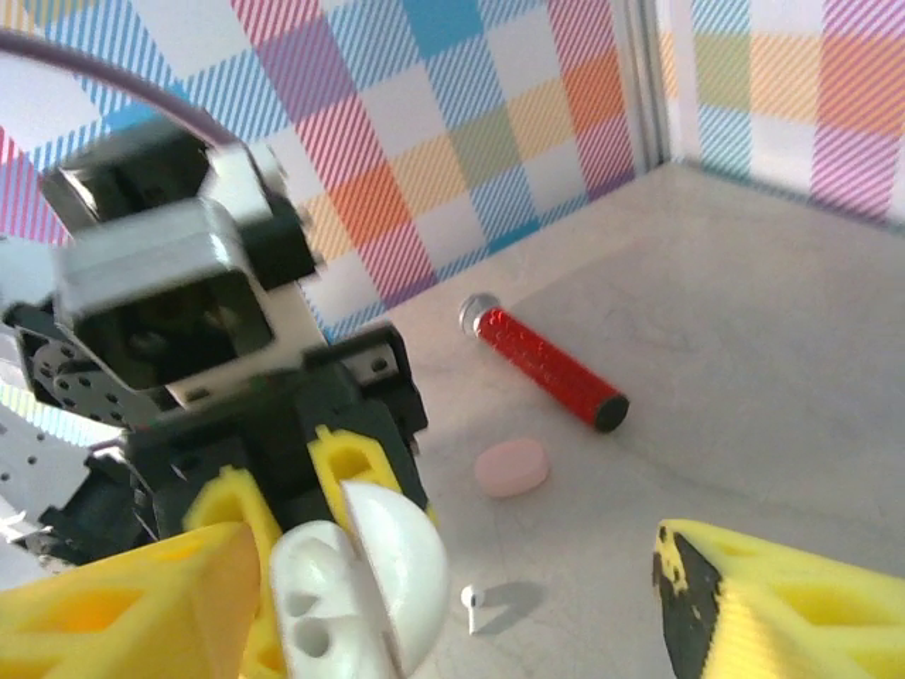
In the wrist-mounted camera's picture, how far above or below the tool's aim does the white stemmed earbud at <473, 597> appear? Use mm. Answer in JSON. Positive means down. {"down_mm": 263}
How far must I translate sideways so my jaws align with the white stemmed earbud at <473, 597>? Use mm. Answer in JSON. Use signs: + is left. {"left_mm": -17}
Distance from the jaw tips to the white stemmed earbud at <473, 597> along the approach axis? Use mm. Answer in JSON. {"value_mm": 203}
